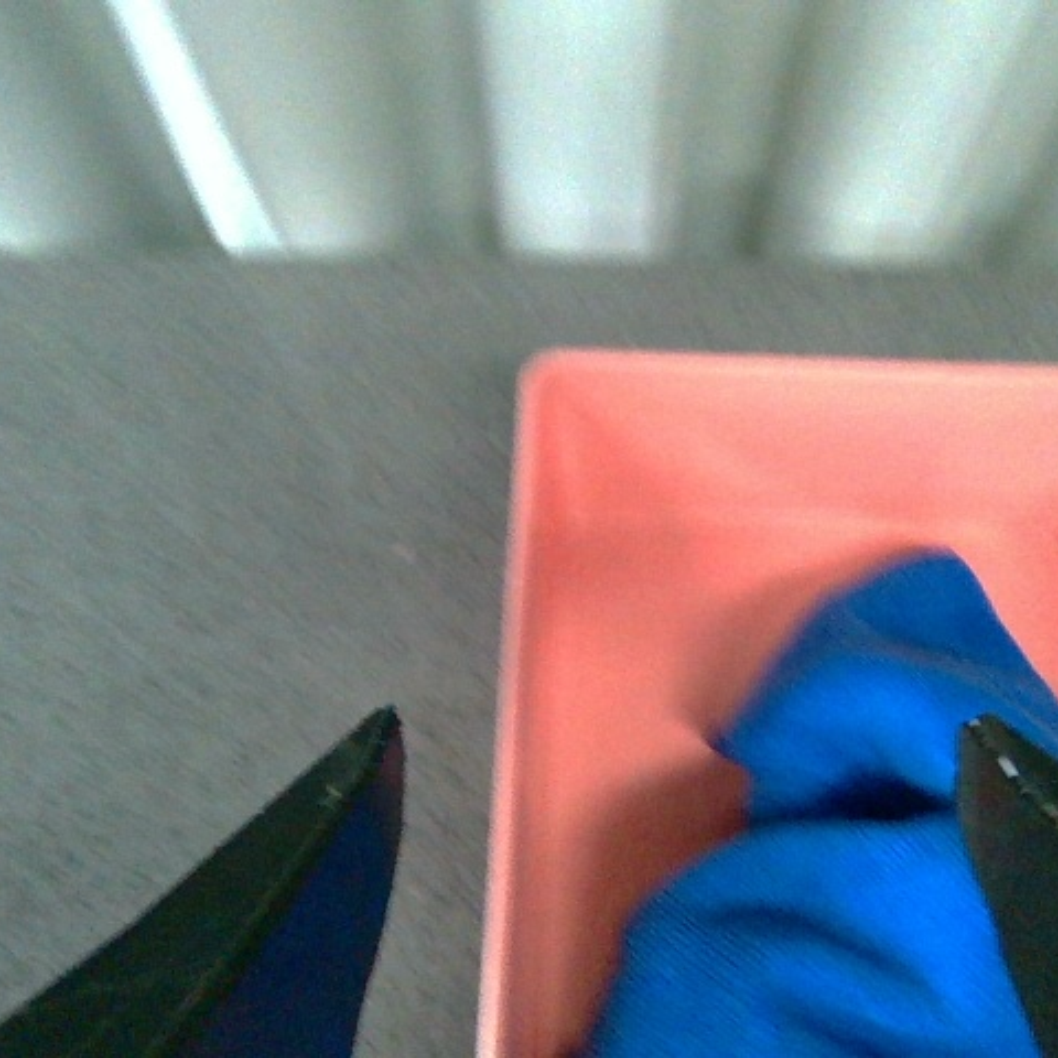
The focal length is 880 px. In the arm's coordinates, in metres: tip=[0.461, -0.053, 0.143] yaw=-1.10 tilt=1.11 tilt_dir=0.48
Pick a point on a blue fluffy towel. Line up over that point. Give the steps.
Blue fluffy towel: pixel (829, 935)
Going straight down, the gripper lands at: (624, 976)
Gap right in the picture ~ 0.059 m
Gap up in the picture ~ 0.007 m
Picture right, in the arm's axes = (cos(yaw), sin(yaw)) = (cos(-1.10), sin(-1.10)) = (0.454, -0.891)
Picture up, in the arm's axes = (-sin(yaw), cos(yaw)) = (0.891, 0.454)
Move = gap right * picture right + gap up * picture up = 0.059 * (0.454, -0.891) + 0.007 * (0.891, 0.454) = (0.033, -0.049) m
New position = tip + move = (0.461, -0.053) + (0.033, -0.049) = (0.494, -0.102) m
Length of the move = sqrt(0.033**2 + (-0.049)**2) = 0.059 m
Already lined up (within 0.02 m)? 0.059 >= 0.02, so no
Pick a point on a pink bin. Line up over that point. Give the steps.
Pink bin: pixel (697, 494)
Going straight down, the gripper lands at: (624, 976)
Gap right in the picture ~ 0.034 m
Gap up in the picture ~ 0.186 m
Picture right, in the arm's axes = (cos(yaw), sin(yaw)) = (cos(-1.10), sin(-1.10)) = (0.454, -0.891)
Picture up, in the arm's axes = (-sin(yaw), cos(yaw)) = (0.891, 0.454)
Move = gap right * picture right + gap up * picture up = 0.034 * (0.454, -0.891) + 0.186 * (0.891, 0.454) = (0.181, 0.054) m
New position = tip + move = (0.461, -0.053) + (0.181, 0.054) = (0.642, 0.001) m
Length of the move = sqrt(0.181**2 + 0.054**2) = 0.189 m
Already lined up (within 0.02 m)? 0.189 >= 0.02, so no
